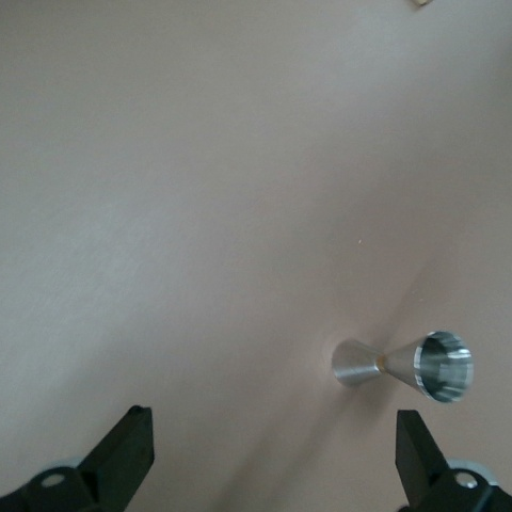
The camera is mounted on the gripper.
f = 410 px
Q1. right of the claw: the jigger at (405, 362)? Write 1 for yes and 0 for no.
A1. 1

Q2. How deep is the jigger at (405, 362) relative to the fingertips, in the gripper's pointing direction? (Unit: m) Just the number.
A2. 0.119

